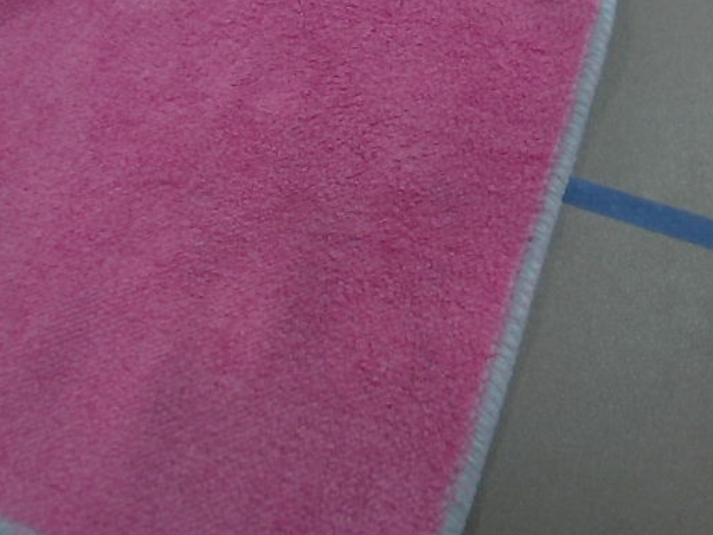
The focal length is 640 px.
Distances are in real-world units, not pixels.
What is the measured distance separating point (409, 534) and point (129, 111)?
0.161 metres

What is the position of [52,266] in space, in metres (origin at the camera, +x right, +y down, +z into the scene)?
(-0.093, 0.000, 0.193)

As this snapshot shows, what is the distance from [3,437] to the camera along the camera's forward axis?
0.172 metres

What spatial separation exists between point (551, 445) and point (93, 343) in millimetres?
130

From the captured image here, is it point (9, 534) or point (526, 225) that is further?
point (526, 225)

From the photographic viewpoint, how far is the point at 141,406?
17.4 centimetres

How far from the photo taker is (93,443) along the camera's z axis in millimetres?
170

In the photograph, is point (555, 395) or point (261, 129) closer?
point (555, 395)

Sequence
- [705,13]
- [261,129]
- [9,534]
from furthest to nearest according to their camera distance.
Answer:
[705,13], [261,129], [9,534]

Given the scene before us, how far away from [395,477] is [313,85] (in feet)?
0.431

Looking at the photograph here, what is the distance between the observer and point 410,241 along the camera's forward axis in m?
0.194

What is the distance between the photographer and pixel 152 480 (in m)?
0.166

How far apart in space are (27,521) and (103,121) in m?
0.128

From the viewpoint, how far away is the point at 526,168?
0.203 m

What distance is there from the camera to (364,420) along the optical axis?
17.1 centimetres

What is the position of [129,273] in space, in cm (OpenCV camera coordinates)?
(-6.8, 0.2, 19.1)

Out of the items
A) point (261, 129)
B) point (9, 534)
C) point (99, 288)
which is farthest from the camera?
point (261, 129)

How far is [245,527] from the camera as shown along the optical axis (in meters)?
0.161

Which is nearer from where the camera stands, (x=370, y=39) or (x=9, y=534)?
(x=9, y=534)

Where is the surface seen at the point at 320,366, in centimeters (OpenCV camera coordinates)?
(-1.0, 2.8, 17.8)

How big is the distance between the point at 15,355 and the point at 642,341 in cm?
17.9

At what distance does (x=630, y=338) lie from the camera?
7.17 inches

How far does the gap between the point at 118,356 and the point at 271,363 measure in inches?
1.74
